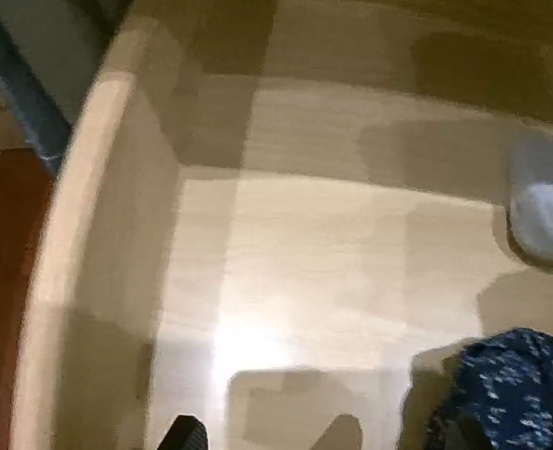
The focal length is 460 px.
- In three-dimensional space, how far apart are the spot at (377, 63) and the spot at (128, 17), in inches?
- 5.4 inches
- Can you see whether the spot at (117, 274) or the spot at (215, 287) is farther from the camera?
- the spot at (215, 287)
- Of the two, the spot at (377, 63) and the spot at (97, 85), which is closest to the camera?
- the spot at (97, 85)
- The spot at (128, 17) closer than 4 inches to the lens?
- no
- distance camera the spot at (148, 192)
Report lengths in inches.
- 7.0 inches
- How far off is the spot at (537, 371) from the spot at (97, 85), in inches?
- 7.3 inches
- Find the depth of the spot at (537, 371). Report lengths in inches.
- 5.4 inches
